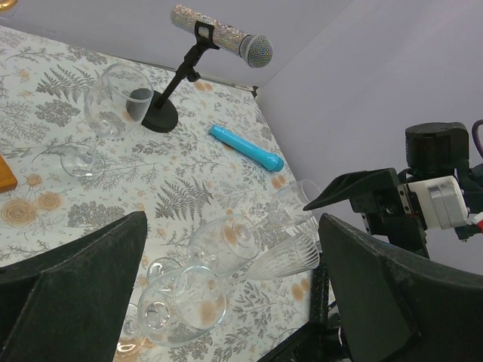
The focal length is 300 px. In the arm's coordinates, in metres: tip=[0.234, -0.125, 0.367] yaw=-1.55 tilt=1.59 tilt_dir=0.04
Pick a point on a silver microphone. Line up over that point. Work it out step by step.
Silver microphone: pixel (253, 48)
Where the gripper would land: (52, 346)
Error right in the image ≈ 0.072 m
Error up in the image ≈ 0.384 m
Image right, in the arm's axes = (cos(yaw), sin(yaw)) = (cos(-1.55), sin(-1.55)) = (0.021, -1.000)
Image up, in the arm's axes = (-sin(yaw), cos(yaw)) = (1.000, 0.021)
Move = error right * image right + error up * image up = 0.072 * (0.021, -1.000) + 0.384 * (1.000, 0.021) = (0.386, -0.064) m
Target = tip + move = (0.234, -0.125) + (0.386, -0.064) = (0.620, -0.189) m
Length of the move = sqrt(0.386^2 + (-0.064)^2) = 0.391 m
Lined up before moving (within 0.02 m)? 0.391 >= 0.02, so no
